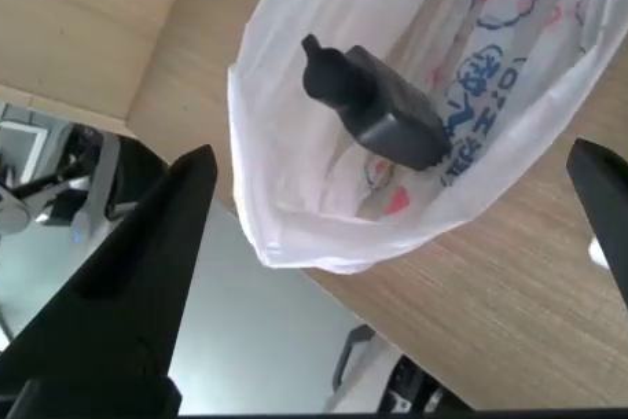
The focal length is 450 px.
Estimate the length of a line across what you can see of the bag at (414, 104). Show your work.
True span ≈ 21.1 cm
Edges: (228, 104), (581, 104)
Span in pixels = 581 - 228 = 353 px
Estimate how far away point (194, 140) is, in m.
0.52
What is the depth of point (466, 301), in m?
0.32
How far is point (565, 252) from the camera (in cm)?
29.2
